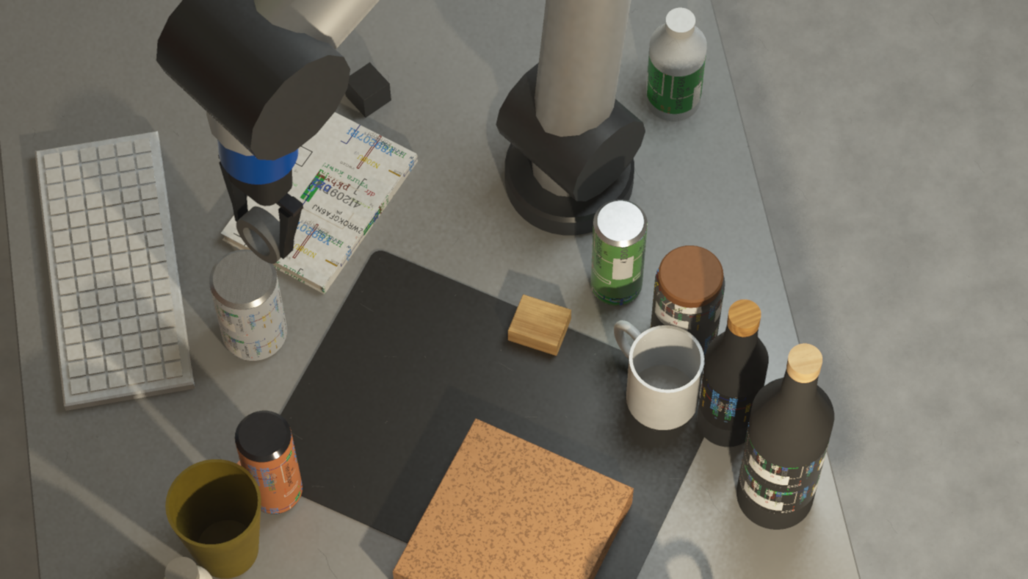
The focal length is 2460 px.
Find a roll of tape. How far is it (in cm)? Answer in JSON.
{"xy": [261, 234], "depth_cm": 211.4}
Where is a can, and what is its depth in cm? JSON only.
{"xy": [248, 305], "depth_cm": 238.1}
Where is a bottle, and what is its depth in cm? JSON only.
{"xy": [786, 444], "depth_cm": 222.9}
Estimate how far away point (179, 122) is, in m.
2.619
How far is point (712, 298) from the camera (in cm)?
237.1
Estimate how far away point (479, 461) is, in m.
2.390
